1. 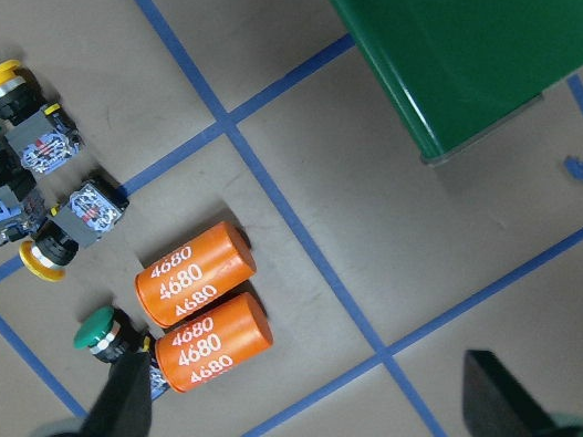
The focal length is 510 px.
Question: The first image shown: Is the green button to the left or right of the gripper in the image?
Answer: Left

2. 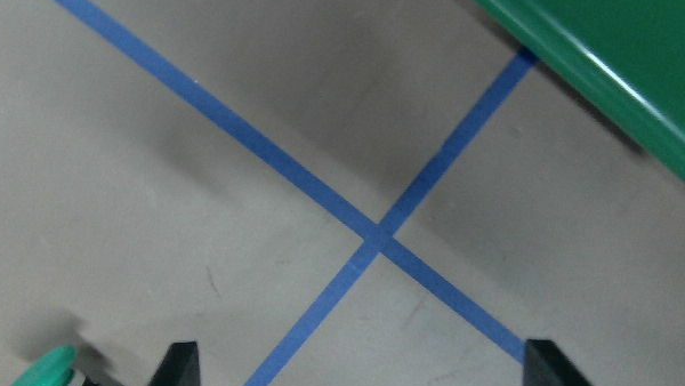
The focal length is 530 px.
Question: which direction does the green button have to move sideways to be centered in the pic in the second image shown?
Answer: Right

